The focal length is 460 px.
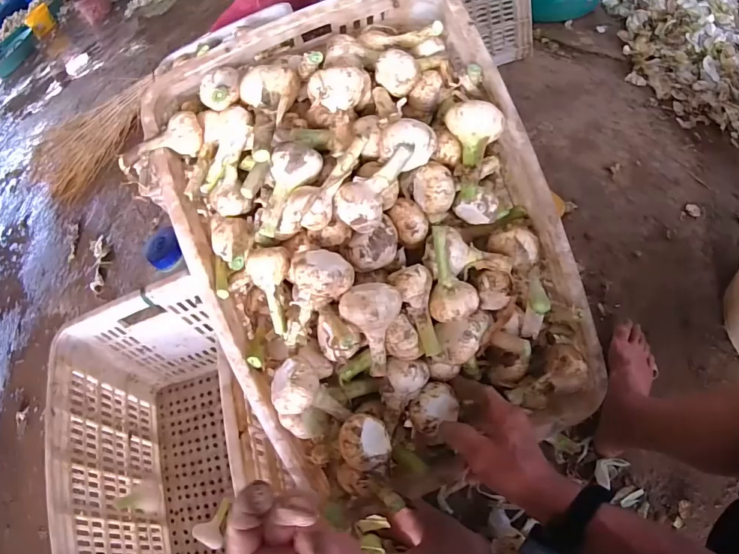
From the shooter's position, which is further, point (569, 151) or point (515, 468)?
point (569, 151)

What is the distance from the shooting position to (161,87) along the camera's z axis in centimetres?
41.7

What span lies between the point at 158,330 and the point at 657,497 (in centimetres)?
85.9

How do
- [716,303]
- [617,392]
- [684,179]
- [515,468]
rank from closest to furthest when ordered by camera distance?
1. [515,468]
2. [617,392]
3. [716,303]
4. [684,179]

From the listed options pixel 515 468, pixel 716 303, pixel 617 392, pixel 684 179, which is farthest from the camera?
pixel 684 179

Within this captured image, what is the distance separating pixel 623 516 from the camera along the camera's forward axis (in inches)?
11.32

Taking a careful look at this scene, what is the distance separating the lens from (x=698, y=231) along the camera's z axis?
772mm

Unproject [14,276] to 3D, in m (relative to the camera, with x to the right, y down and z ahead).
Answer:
(-1.267, -0.023, 1.271)

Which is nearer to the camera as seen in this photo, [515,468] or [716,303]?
[515,468]

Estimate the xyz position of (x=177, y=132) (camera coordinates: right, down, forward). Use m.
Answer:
(-0.195, -0.146, 0.417)

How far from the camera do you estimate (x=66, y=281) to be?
1.160 metres

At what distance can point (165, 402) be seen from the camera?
0.848 m

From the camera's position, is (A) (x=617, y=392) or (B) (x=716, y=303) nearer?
(A) (x=617, y=392)

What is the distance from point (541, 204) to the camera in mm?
444

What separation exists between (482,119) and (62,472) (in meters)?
0.731

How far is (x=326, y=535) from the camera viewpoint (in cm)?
22.4

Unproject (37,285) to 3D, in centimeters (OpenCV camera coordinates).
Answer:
(-108.1, 1.0, 120.3)

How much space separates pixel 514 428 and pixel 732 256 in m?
0.720

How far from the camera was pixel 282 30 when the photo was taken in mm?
420

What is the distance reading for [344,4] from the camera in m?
0.423

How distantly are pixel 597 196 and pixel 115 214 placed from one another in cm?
129.9

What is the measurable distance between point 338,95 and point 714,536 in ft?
1.997

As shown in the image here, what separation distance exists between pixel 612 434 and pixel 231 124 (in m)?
0.651
